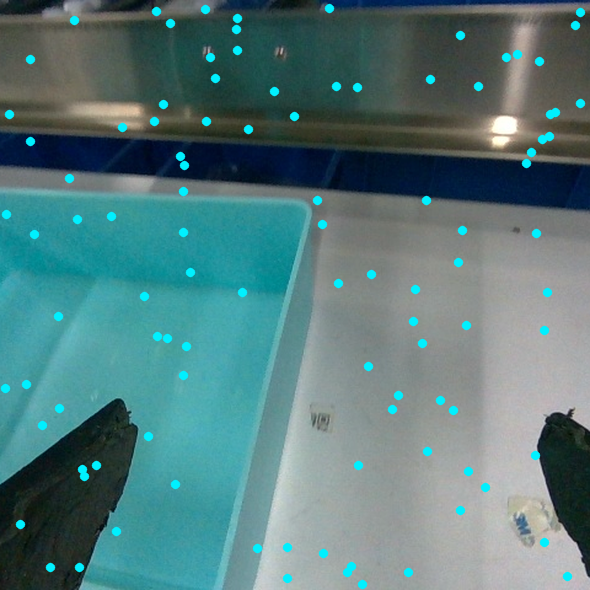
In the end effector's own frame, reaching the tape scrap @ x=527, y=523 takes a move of 13.1 centimetres right, 19.3 centimetres down and 11.9 centimetres forward.
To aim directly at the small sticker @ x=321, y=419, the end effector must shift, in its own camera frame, down.
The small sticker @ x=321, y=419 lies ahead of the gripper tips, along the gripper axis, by 18.6 centimetres.
